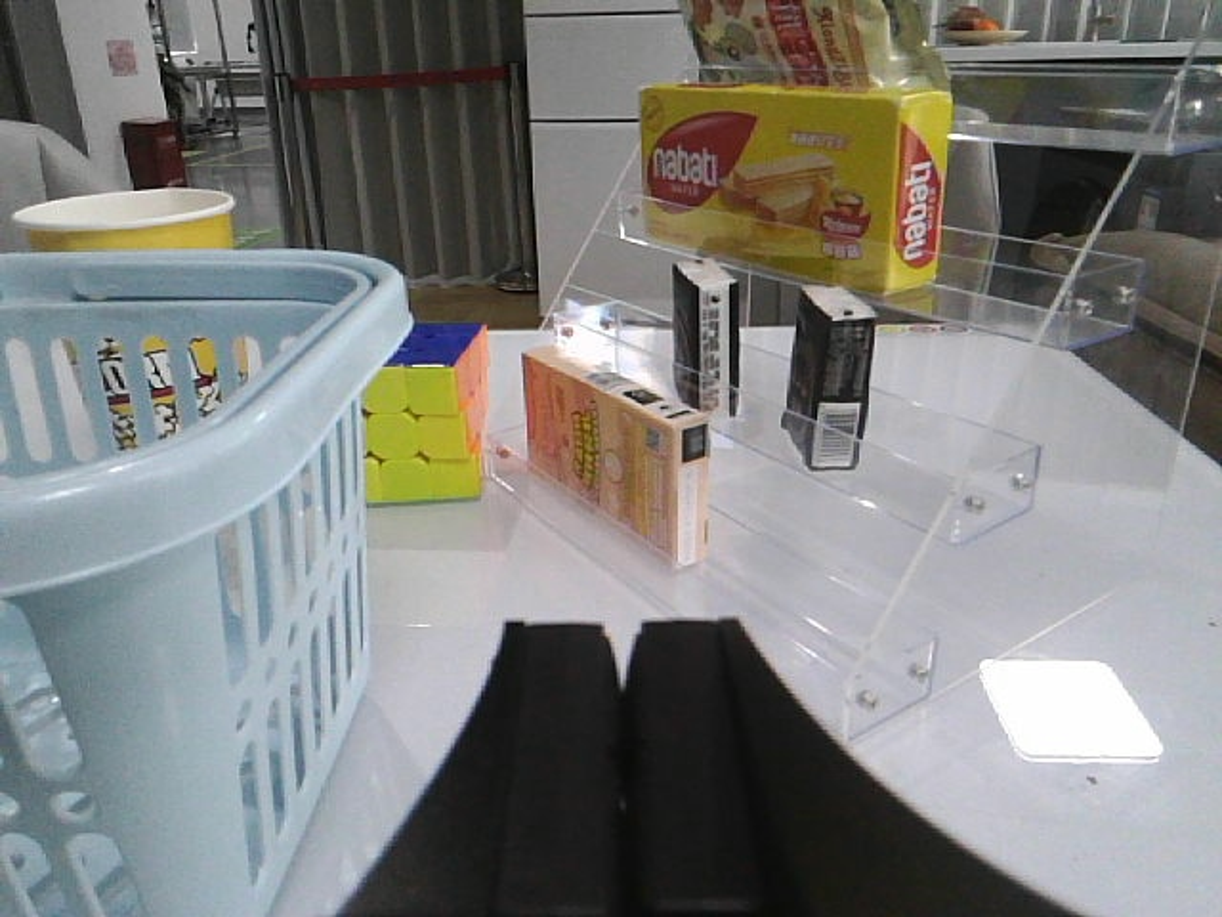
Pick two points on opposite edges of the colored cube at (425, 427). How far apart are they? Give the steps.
Real span ≈ 11.6 cm
Opposite edges: (425, 323), (425, 499)
Apparent span = 499 - 323 = 176 px
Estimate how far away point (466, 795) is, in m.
0.08
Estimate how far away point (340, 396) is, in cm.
26.9
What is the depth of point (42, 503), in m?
0.18
